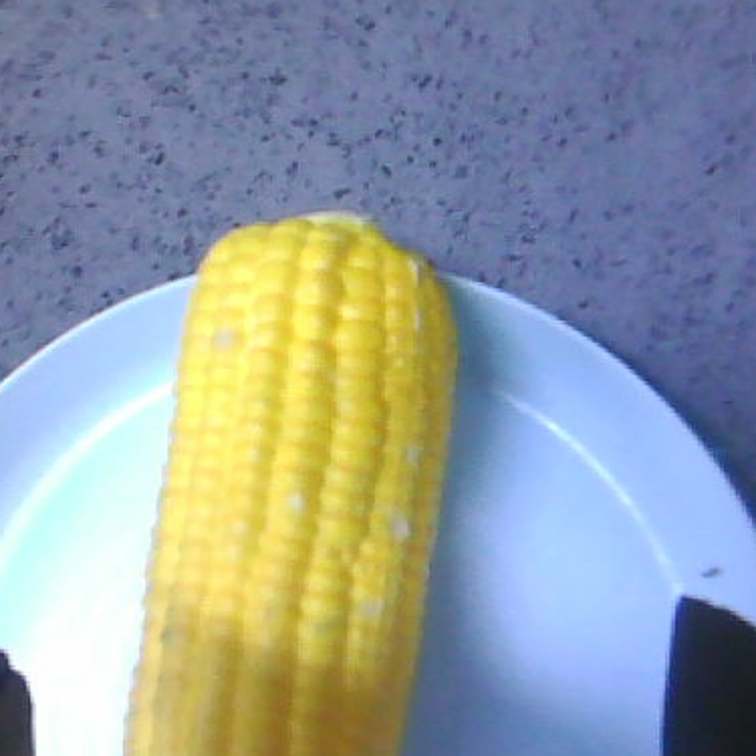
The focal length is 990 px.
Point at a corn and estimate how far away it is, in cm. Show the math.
Location: (299, 500)
Edge pixels: (151, 570), (422, 609)
Size in pixels = sqrt((422 - 151)^2 + (609 - 570)^2) = 274 px
True size: about 4.7 cm
Depth = focal length * true size / size in pixels = 990 * 4.7 / 274 = 17.0 cm
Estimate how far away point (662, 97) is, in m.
0.219
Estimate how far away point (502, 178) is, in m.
0.222
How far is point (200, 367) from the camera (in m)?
0.172
